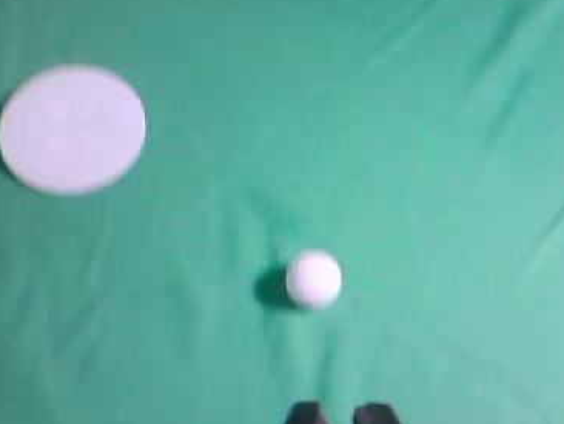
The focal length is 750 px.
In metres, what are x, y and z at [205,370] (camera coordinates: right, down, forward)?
(-0.054, 0.114, 0.546)

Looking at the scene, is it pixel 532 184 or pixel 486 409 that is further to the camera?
pixel 532 184

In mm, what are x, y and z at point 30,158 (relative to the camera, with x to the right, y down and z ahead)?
(-210, -45, 657)

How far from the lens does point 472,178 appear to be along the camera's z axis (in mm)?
610

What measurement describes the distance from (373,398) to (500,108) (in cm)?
27.9

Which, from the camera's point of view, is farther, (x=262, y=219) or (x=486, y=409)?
(x=262, y=219)

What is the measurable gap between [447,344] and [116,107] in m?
0.351

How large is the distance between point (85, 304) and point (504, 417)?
1.045 ft

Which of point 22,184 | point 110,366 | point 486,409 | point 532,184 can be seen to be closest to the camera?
point 486,409

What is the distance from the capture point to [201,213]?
61.9 cm

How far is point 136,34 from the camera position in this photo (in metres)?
0.735

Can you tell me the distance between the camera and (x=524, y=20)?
691 mm

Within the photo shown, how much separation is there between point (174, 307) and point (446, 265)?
20.9 cm

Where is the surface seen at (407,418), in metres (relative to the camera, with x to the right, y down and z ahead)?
(0.087, 0.143, 0.516)

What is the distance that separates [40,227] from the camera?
0.627 meters

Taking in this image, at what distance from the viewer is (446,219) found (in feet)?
1.946

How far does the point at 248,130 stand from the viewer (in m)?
0.661

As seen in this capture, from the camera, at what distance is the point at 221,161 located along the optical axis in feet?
2.120

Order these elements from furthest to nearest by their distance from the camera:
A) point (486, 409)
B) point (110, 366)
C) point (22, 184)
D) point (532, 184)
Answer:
point (22, 184) > point (532, 184) > point (110, 366) > point (486, 409)

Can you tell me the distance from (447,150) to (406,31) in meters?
0.140

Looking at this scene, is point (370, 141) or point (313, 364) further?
point (370, 141)

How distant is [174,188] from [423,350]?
0.801 feet

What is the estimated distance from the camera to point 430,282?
0.567m
